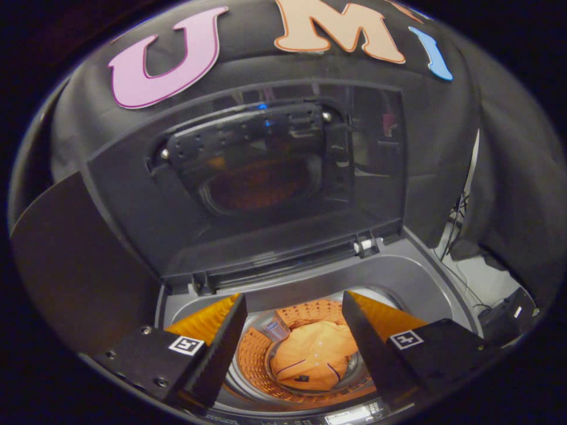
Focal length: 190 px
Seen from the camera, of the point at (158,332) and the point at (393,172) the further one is the point at (393,172).
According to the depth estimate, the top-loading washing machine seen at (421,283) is 187 mm from the camera.
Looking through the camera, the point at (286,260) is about 260 mm away.
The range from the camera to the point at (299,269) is 243 mm.
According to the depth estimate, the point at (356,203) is 238 mm from the camera.
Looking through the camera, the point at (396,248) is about 235 mm away.
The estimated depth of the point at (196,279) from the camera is 246 mm.
